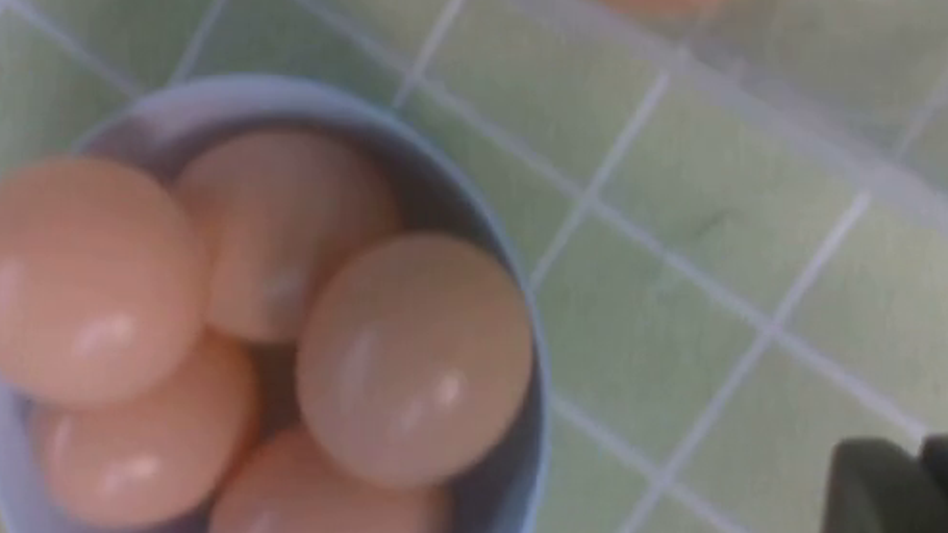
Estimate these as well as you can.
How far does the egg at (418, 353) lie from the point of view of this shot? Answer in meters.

Approx. 0.205 m

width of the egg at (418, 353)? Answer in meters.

Approx. 0.043 m

